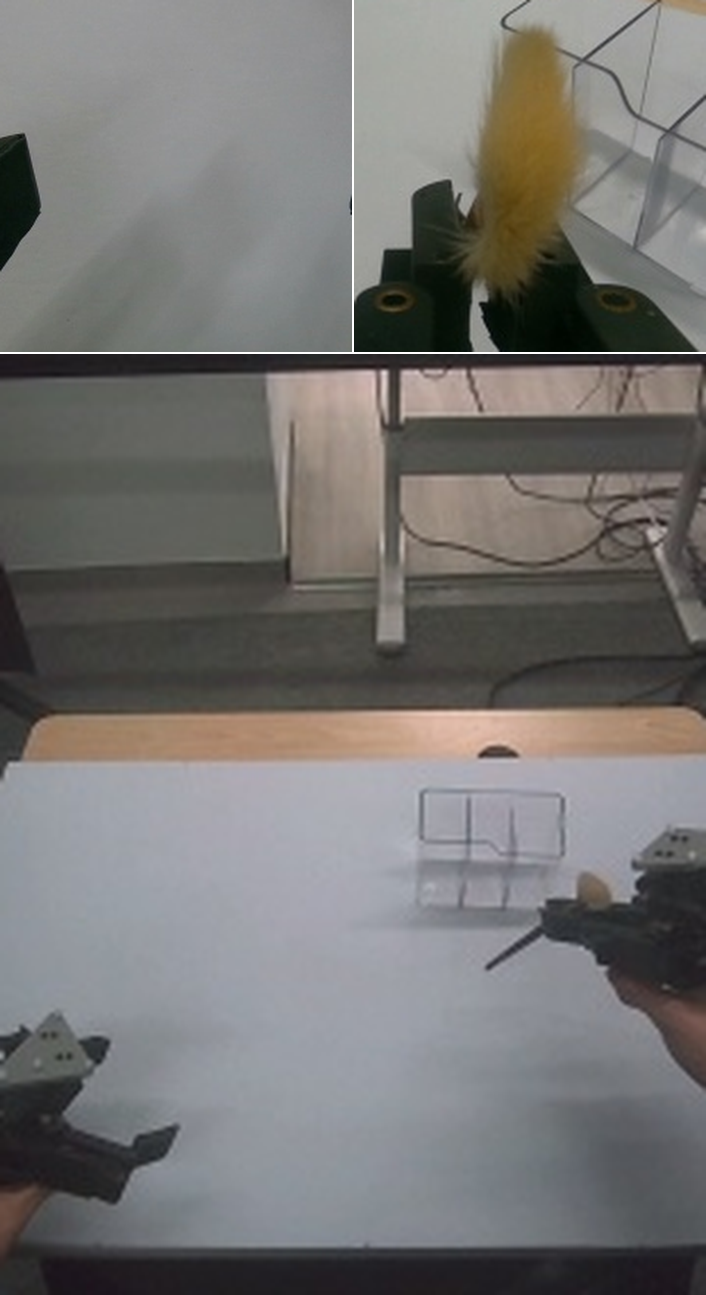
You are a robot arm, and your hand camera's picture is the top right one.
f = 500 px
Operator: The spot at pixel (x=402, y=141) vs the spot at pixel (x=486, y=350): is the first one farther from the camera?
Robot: Yes.
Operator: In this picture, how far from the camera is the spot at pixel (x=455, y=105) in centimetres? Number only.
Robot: 34.3
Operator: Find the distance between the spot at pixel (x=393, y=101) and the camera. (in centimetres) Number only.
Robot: 35.1
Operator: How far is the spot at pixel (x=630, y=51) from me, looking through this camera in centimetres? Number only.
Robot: 23.9
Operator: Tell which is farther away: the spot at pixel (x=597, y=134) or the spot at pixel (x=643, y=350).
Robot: spot at pixel (x=597, y=134)
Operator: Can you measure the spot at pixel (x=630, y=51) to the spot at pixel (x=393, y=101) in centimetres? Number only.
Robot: 18.1
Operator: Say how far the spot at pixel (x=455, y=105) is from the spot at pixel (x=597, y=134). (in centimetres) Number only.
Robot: 14.7
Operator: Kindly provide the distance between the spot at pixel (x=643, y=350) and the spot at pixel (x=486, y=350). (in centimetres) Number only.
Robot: 17.8
